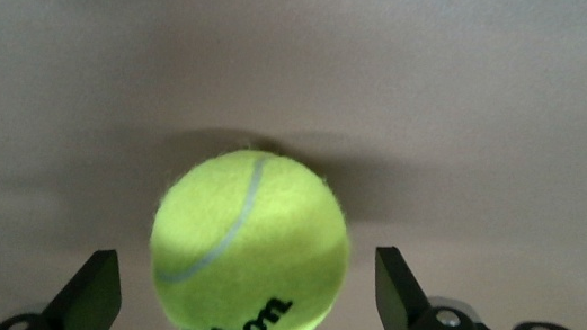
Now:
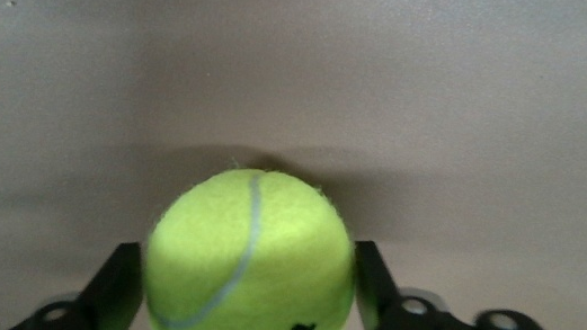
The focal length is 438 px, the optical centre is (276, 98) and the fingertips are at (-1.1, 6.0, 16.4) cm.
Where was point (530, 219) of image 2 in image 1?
[531, 204]
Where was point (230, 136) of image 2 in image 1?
[240, 120]
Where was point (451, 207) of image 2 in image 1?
[455, 193]
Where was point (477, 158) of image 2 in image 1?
[482, 146]
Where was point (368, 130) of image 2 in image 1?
[381, 117]
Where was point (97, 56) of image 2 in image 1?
[126, 42]
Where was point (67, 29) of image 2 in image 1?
[97, 15]
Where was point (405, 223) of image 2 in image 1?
[410, 207]
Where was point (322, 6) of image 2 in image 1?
out of view
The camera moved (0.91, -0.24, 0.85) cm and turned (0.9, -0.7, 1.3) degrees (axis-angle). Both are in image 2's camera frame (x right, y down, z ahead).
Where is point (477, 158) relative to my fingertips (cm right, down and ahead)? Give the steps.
In image 1: (482, 146)
Lens distortion: small
With the camera's turn undone = (482, 146) rotated by (-0.9, 0.7, -1.3) degrees = (490, 148)
Parallax in x = 490 - 477 = 13 px
Pixels from centre = 490 - 276 = 214 px
Depth = (focal length · move right - pixels from centre · move ahead) / parallax = (438 · 0.91 - 214 · 0.85) / 13 = (398.58 - 181.9) / 13 = 216.68 / 13 = 16.7 cm
Right of the camera = (x - centre x) · depth / focal length = (477 - 276) · 16.7 / 438 = 7.7 cm
Down from the camera = (y - centre y) · depth / focal length = (158 - 98) · 16.7 / 438 = 2.3 cm
From the fingertips = (right, down, depth) - fingertips = (7.7, 2.3, 16.7) - (-1.1, 6.0, 16.4) = (8.8, -3.7, 0.3) cm
Between the fingers? no
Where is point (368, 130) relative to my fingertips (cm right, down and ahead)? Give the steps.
In image 1: (381, 117)
Lens distortion: small
With the camera's turn undone = (381, 117) rotated by (-0.9, 0.7, -1.3) degrees = (387, 122)
Parallax in x = 387 - 368 = 19 px
Pixels from centre = 387 - 276 = 111 px
Depth = (focal length · move right - pixels from centre · move ahead) / parallax = (438 · 0.91 - 111 · 0.85) / 19 = (398.58 - 94.35) / 19 = 304.23 / 19 = 16.0 cm
Right of the camera = (x - centre x) · depth / focal length = (368 - 276) · 16.0 / 438 = 3.4 cm
Down from the camera = (y - centre y) · depth / focal length = (130 - 98) · 16.0 / 438 = 1.2 cm
From the fingertips = (right, down, depth) - fingertips = (3.4, 1.2, 16.0) - (-1.1, 6.0, 16.4) = (4.5, -4.8, -0.4) cm
Between the fingers? no
